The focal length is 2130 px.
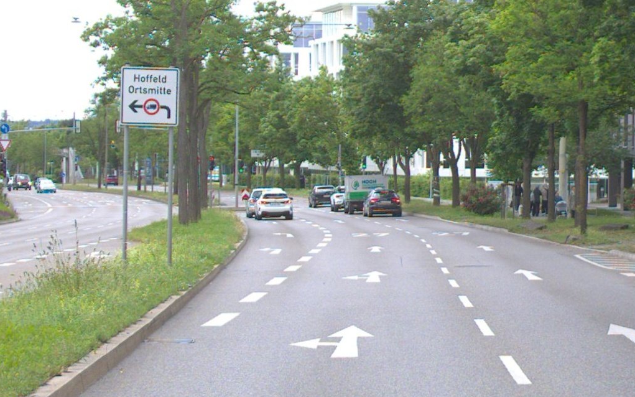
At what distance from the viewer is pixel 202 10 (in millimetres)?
70798

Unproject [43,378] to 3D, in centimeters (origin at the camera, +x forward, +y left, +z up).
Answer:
(1531, 195, -128)

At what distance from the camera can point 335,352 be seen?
70.1 ft

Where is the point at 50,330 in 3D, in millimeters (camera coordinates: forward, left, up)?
(20798, 2593, -1267)

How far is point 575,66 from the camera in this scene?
2381 inches

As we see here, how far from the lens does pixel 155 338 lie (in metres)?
22.0

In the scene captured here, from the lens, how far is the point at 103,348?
17.6 metres

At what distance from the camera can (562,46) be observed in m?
61.6

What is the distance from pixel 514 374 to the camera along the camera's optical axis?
60.3 feet

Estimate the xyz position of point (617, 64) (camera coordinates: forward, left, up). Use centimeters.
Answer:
(5349, -757, 335)

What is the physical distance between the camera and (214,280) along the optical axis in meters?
36.8

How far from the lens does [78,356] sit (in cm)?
1750
